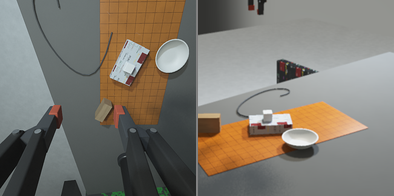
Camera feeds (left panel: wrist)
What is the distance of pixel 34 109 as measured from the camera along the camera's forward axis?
5.059 ft

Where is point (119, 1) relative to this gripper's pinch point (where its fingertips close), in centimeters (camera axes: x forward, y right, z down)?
(23.3, 6.9, -28.4)

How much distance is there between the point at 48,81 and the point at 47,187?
2405 millimetres

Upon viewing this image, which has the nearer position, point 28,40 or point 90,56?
point 90,56

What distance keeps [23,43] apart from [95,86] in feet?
3.70

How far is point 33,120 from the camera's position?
1.61 meters

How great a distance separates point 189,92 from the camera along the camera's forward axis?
19.16 inches

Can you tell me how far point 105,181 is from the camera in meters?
0.71

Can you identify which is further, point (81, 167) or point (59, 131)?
point (59, 131)

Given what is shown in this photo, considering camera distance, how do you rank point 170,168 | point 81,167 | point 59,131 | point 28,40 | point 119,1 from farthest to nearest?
point 59,131
point 28,40
point 81,167
point 119,1
point 170,168

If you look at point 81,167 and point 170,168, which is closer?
point 170,168

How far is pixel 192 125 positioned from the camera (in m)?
0.55

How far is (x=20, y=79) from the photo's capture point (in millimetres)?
1390

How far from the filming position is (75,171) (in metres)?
2.02

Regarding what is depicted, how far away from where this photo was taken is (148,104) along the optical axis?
0.51 m

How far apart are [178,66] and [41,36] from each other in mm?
444

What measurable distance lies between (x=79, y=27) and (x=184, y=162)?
0.76 m

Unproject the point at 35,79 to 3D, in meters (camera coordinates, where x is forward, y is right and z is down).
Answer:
(1.388, -0.664, -0.194)

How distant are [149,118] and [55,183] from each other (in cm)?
226.0

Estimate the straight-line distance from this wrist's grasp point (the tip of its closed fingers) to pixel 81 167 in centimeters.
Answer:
62.9

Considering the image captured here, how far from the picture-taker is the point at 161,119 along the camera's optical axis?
539 mm

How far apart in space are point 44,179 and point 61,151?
702 millimetres

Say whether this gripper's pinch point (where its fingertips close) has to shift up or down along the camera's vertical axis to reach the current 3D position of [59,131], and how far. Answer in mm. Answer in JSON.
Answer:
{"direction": "down", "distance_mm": 414}

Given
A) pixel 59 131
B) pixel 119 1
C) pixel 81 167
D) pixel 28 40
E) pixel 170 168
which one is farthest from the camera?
pixel 59 131

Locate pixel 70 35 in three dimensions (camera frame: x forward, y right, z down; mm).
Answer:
(406, -84, -192)

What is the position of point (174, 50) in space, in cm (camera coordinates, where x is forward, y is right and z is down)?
(41.9, 24.4, -15.1)

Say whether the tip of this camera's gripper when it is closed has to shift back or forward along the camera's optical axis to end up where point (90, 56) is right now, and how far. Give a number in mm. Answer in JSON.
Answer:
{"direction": "forward", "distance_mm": 297}
